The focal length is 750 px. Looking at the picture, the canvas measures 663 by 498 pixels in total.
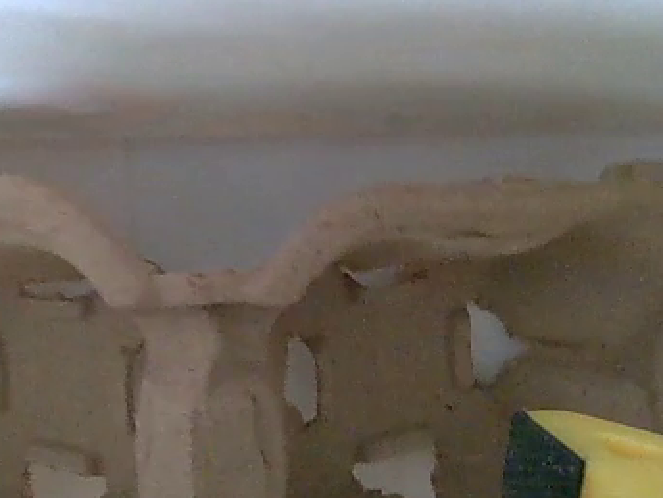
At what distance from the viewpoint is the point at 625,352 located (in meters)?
0.18

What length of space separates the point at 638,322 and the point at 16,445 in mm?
150

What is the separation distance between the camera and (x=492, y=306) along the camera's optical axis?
0.603 ft

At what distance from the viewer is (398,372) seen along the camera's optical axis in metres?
0.18

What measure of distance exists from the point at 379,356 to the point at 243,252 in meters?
0.04

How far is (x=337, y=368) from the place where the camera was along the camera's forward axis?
7.04 inches

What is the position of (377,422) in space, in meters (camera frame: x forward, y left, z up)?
(0.183, -0.010, -0.040)

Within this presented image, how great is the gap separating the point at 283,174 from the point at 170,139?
3.0 centimetres

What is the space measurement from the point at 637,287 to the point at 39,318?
0.455 ft

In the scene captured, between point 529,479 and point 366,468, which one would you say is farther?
point 366,468

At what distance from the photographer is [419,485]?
18.5cm

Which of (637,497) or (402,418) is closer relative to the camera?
(637,497)

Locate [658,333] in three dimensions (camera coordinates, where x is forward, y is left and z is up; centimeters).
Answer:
(17.6, -7.0, -1.8)

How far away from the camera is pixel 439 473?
0.18 meters

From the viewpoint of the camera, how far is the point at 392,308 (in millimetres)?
180

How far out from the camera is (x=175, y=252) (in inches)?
7.51
